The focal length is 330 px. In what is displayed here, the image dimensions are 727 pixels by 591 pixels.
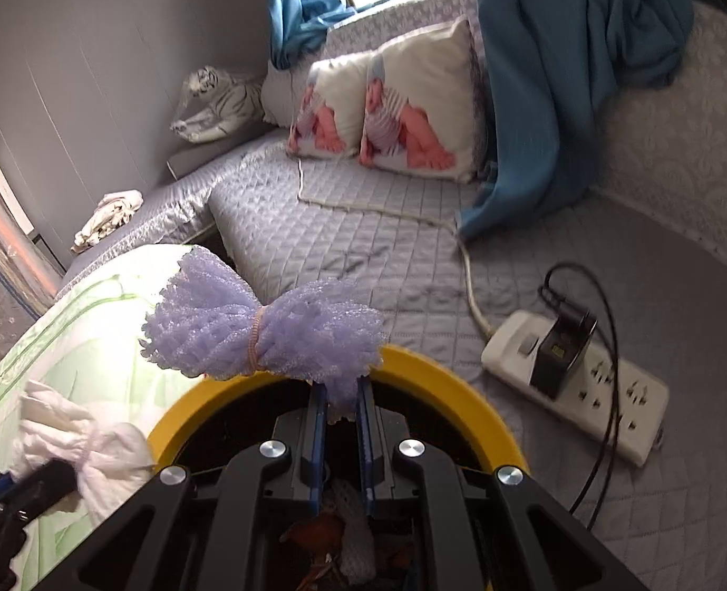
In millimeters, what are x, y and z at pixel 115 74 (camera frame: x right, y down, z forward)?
(-1574, -1472, 1253)

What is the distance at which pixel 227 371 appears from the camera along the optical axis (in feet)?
0.39

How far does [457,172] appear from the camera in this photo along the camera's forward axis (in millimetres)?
629

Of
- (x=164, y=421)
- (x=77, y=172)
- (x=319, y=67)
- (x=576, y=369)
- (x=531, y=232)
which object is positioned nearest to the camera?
(x=164, y=421)

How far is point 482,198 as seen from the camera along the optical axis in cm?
50.4

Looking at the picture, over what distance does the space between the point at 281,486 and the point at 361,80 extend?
40.61 inches

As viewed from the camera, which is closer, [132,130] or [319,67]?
[319,67]

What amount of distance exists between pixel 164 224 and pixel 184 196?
0.546 feet

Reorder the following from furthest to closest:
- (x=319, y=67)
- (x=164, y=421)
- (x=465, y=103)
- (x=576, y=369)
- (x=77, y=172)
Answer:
(x=77, y=172)
(x=319, y=67)
(x=465, y=103)
(x=576, y=369)
(x=164, y=421)

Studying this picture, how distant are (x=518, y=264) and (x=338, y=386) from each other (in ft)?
1.21

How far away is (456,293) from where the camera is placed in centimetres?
38.1

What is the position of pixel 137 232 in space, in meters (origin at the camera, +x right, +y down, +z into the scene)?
(-0.948, -0.277, 1.111)

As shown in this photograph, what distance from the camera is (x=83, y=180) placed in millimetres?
1450

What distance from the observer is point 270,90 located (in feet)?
5.26

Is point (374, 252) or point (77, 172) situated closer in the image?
point (374, 252)

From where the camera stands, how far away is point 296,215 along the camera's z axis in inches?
26.41

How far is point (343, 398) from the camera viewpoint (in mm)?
105

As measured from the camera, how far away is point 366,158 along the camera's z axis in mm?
814

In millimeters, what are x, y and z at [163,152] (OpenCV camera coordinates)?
(-1324, -980, 1717)

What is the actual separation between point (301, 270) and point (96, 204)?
6.858 ft

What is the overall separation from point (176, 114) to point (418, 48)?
165.0 centimetres

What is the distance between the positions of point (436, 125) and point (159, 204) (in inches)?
53.12

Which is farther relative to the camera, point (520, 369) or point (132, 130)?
point (132, 130)
